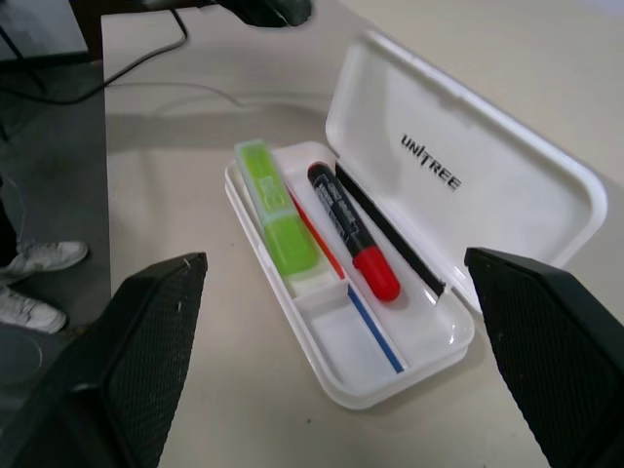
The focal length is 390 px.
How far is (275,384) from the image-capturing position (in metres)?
0.20

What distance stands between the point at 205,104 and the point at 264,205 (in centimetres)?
20.7

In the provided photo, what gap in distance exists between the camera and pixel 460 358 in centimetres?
20.8

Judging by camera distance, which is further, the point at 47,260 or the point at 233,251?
the point at 47,260

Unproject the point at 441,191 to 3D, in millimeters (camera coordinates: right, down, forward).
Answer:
(83, -26, 237)

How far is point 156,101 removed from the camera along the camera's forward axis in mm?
412

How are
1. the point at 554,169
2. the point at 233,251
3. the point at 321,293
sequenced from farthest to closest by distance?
the point at 233,251 → the point at 321,293 → the point at 554,169

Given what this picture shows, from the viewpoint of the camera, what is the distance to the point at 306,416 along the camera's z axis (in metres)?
0.19

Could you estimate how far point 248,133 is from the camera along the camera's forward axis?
1.228 ft

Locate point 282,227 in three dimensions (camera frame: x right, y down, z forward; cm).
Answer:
(-1.6, -0.4, 24.9)

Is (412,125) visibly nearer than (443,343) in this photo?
No

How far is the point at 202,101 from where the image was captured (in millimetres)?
413

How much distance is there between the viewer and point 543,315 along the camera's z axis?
2.73 inches

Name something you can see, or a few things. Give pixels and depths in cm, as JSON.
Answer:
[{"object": "red marker", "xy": [353, 232], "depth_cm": 24.8}, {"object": "green highlighter", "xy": [275, 207], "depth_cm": 25.9}]

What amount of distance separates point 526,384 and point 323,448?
133 millimetres

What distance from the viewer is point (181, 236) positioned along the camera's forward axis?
0.28 metres

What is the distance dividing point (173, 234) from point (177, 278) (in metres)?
0.21

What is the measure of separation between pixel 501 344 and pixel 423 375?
12.7 cm
